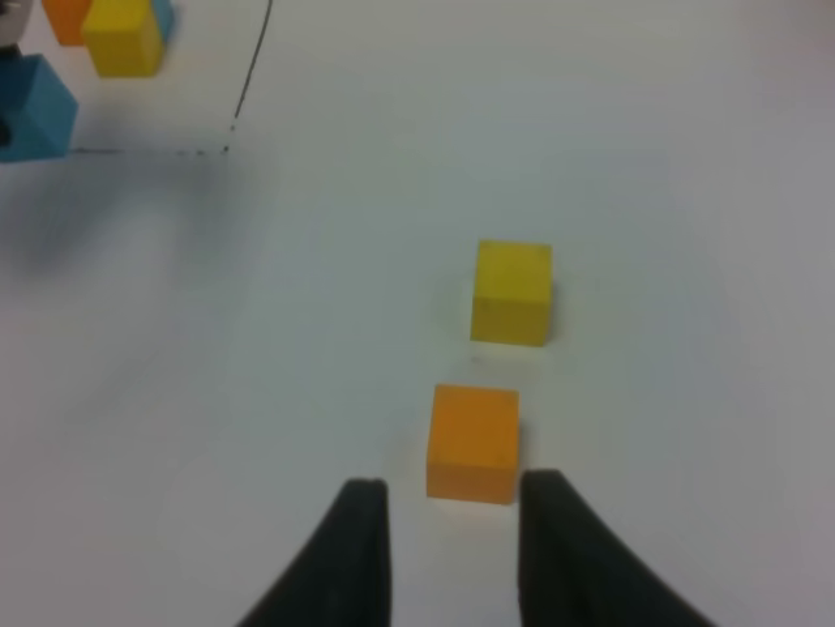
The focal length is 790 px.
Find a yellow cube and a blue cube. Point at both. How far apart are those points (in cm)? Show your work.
Yellow cube: pixel (510, 290), depth ≈ 41.4 cm
Blue cube: pixel (29, 107), depth ≈ 38.3 cm
Offset across the image ≈ 24.9 cm
Depth offset = 41.4 - 38.3 = 3.1 cm
Distance = sqrt(offset across the image^2 + depth offset^2) = sqrt(24.9^2 + 3.1^2) = 25.1 cm
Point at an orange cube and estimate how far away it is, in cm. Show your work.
Position in the image: (471, 442)
Edge pixels: (469, 500), (478, 388)
Span in the image = sqrt((478 - 469)^2 + (500 - 388)^2) = 112 px
Actual span ≈ 5.3 cm
Depth = focal length * actual span / span in the image = 790 * 5.3 / 112 = 37.4 cm
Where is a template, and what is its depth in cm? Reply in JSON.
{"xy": [120, 34], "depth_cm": 56.7}
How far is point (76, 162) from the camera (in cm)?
53.6
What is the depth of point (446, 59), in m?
0.608
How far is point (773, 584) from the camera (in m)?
0.358
